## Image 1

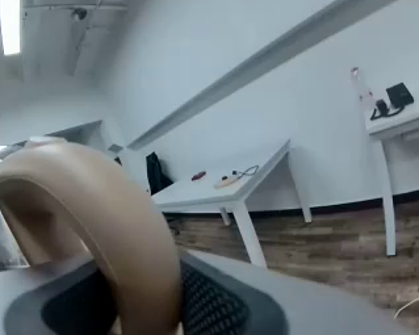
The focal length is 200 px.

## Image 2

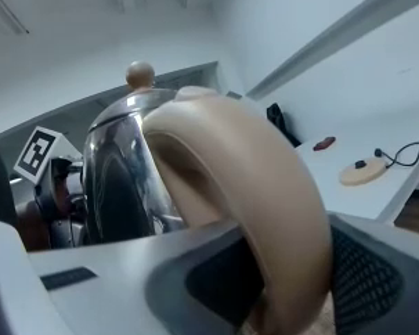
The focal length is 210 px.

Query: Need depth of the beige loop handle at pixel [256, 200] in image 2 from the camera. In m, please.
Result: ~0.08 metres.
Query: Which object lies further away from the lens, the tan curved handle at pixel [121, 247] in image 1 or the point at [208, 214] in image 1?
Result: The point at [208, 214] in image 1.
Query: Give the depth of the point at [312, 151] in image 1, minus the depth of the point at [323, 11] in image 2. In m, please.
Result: 0.64 metres.
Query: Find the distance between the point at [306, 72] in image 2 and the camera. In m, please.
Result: ~1.66 metres.
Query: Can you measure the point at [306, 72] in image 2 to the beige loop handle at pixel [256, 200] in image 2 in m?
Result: ~1.99 metres.
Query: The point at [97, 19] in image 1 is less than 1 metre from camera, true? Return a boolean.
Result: False
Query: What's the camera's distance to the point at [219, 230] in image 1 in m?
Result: ~2.35 metres.
